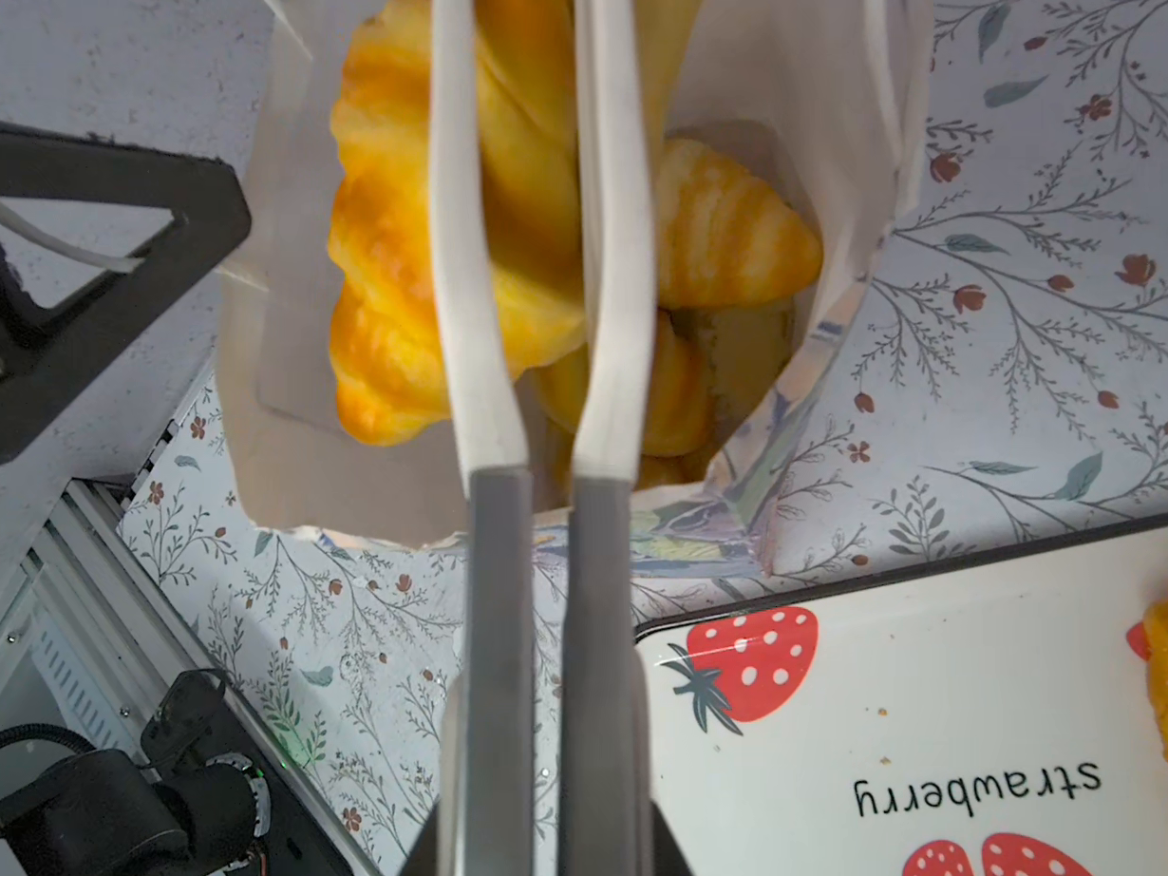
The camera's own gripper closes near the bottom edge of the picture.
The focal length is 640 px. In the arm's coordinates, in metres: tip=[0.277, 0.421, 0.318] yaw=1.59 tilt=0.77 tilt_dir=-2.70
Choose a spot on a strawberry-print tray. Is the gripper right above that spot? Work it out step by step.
Strawberry-print tray: at (917, 792)
Going straight down, the gripper lands at: (731, 679)
Gap right in the picture ~ 0.087 m
Gap up in the picture ~ -0.049 m
Picture right, in the arm's axes = (cos(yaw), sin(yaw)) = (cos(1.59), sin(1.59)) = (-0.019, 1.000)
Picture up, in the arm's axes = (-sin(yaw), cos(yaw)) = (-1.000, -0.019)
Move = gap right * picture right + gap up * picture up = 0.087 * (-0.019, 1.000) + (-0.049) * (-1.000, -0.019) = (0.047, 0.088) m
Goal = tip + move = (0.277, 0.421) + (0.047, 0.088) = (0.324, 0.509) m
Length of the move = sqrt(0.047**2 + 0.088**2) = 0.100 m
Lined up (within 0.02 m)? 0.100 >= 0.02, so no
